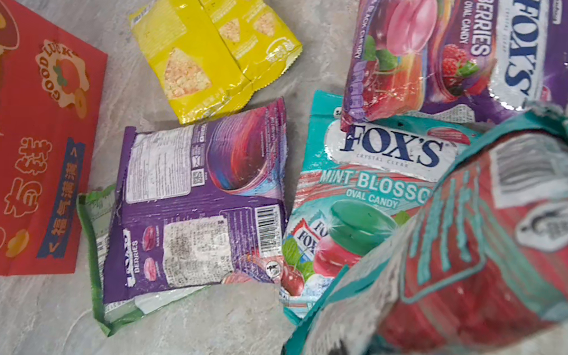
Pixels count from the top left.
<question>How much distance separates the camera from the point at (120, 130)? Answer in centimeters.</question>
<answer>40.4cm</answer>
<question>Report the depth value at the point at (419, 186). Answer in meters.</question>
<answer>0.236m</answer>
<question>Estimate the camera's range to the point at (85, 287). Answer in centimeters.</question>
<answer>39.0cm</answer>
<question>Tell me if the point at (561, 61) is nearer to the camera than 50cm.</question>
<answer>yes</answer>
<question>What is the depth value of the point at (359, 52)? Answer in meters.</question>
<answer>0.267m</answer>
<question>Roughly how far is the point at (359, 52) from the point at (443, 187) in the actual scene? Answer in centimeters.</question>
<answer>20.3cm</answer>
